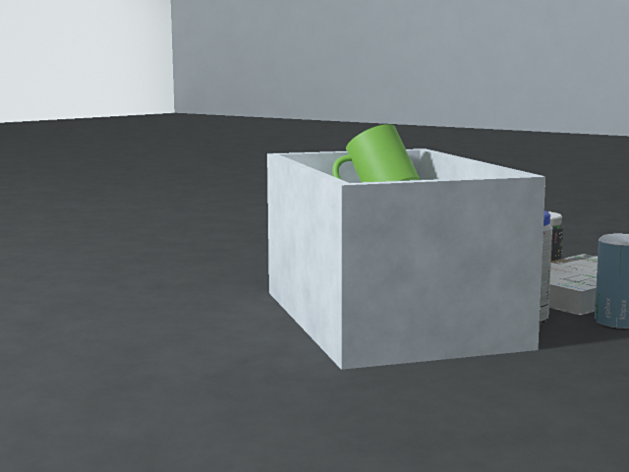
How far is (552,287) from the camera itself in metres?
1.34

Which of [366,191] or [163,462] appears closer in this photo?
[163,462]

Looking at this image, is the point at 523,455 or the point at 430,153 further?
the point at 430,153

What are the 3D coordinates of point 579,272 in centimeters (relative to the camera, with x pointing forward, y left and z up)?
(140.9, -41.0, -5.7)

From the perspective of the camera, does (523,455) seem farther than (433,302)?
No

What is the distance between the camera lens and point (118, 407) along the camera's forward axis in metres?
0.96

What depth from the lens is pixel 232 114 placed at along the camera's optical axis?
6.24 m

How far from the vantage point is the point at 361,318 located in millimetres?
1074

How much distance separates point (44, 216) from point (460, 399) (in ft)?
4.73

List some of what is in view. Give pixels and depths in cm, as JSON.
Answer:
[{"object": "mug", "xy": [378, 156], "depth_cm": 133.6}]

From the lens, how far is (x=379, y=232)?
1061 mm

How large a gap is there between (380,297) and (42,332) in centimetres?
47.6

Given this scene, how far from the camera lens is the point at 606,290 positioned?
122.9cm

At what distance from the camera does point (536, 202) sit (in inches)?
43.67

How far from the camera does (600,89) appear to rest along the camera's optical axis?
4475 millimetres

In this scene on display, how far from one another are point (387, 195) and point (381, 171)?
28.0cm

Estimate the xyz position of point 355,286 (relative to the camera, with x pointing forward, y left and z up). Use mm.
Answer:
(1064, -48, -59)

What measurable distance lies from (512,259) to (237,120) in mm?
4724
